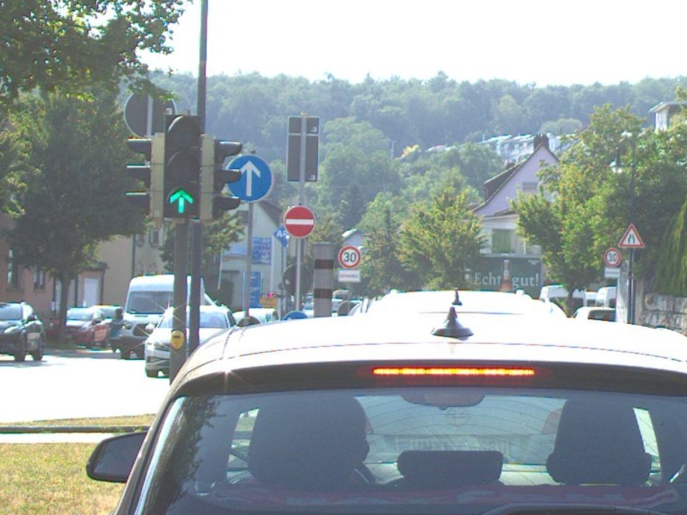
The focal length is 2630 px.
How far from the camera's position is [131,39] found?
19382 mm

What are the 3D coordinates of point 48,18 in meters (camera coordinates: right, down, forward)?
(-1.84, -1.48, 16.56)

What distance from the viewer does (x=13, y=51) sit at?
18.9m

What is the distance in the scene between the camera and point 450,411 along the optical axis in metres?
5.08

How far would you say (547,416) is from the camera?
17.0 ft

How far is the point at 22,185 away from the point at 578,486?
73331 mm

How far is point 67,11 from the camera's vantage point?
16480 mm

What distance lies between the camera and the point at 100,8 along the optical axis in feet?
60.4

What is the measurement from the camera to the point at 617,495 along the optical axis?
5515mm

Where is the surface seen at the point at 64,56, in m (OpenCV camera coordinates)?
(-1.81, -1.30, 17.24)

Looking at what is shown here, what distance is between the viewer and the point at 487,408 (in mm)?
5263

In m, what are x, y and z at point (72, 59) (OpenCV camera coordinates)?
(-1.76, -1.27, 17.18)

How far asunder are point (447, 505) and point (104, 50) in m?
11.9

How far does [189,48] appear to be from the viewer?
1709cm
